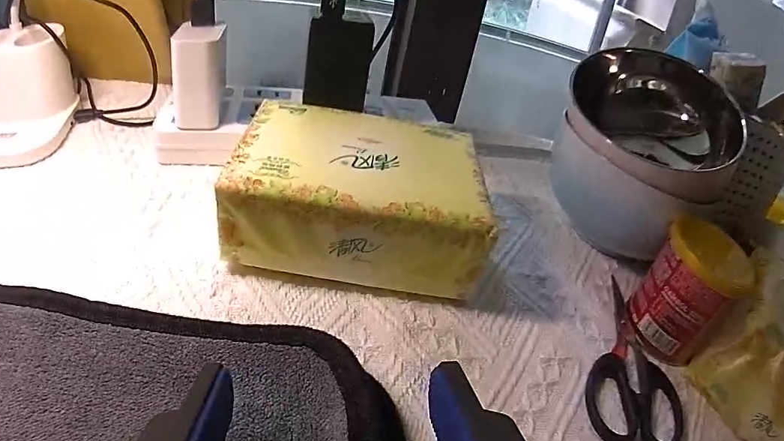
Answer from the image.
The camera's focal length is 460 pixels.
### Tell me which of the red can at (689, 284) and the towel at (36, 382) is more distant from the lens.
The red can sits farther back.

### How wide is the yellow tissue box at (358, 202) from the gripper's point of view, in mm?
120 mm wide.

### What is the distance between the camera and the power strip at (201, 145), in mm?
272 mm, roughly.

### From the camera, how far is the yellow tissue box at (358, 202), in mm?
Close to 187 mm.

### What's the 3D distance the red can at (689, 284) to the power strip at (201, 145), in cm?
approx 28.4 cm

